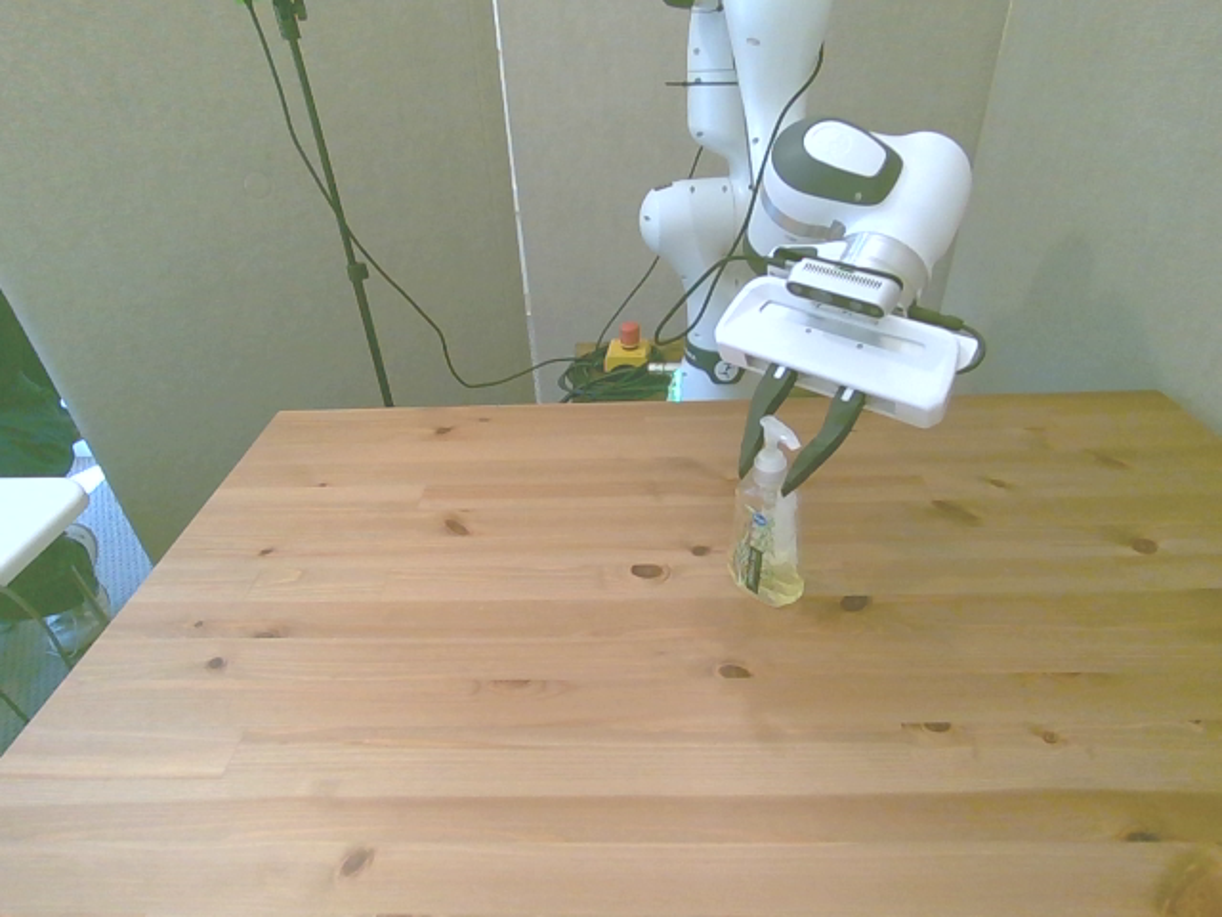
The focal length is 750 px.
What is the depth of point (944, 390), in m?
0.564
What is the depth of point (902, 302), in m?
0.604
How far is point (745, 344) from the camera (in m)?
0.638
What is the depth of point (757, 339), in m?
0.636
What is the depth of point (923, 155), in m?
0.635
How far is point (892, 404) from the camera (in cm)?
60.0
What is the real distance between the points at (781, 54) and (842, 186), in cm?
21.3
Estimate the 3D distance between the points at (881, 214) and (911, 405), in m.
0.169
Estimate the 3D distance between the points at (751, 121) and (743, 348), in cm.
29.2
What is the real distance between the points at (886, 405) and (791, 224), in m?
0.186
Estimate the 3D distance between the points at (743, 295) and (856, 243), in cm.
10.0
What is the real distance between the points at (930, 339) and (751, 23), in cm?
36.9
